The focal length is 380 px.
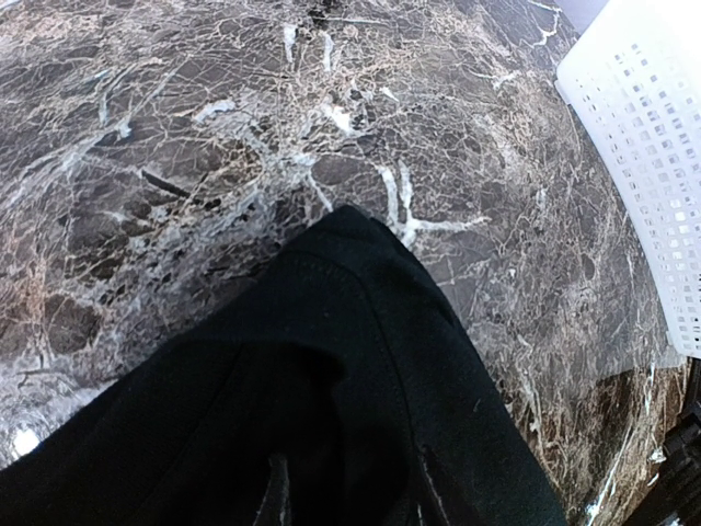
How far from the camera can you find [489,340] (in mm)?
143

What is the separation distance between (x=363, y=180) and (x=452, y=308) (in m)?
0.059

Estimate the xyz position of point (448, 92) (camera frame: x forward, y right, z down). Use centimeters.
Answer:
(16.7, 5.3, -8.4)

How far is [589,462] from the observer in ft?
0.536

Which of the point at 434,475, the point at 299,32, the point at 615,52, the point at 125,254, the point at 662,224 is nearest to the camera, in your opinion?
the point at 434,475

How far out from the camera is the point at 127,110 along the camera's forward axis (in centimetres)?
10.1

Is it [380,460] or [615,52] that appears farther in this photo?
[615,52]

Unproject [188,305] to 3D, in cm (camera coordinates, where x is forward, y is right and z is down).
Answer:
(9.9, -4.3, 1.1)

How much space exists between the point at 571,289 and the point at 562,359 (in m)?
0.040

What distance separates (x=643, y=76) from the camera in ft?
0.531

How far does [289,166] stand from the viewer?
121 millimetres

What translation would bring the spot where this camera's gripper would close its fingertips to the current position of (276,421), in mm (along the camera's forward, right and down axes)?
(4, -20, -11)

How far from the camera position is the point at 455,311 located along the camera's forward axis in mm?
138

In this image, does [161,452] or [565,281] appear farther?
[565,281]

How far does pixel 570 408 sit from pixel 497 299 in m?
0.081

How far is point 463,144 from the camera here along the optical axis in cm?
16.2

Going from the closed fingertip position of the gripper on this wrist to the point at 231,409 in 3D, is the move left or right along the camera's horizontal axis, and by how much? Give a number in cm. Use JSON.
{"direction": "left", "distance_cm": 3.1}

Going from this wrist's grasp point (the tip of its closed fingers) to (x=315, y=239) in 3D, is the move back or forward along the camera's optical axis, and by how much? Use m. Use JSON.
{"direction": "forward", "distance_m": 0.025}

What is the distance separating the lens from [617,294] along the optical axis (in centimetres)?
20.6

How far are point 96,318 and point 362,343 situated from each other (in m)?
0.077

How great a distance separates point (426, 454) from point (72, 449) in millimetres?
90

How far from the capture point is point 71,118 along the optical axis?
0.302 feet

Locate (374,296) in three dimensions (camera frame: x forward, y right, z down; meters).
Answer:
(0.116, 0.010, 0.010)

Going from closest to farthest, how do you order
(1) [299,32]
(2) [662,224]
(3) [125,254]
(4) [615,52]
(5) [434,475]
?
1. (5) [434,475]
2. (3) [125,254]
3. (1) [299,32]
4. (4) [615,52]
5. (2) [662,224]

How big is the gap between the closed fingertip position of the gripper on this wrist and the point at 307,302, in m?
0.047

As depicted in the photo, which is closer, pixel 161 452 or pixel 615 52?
pixel 161 452
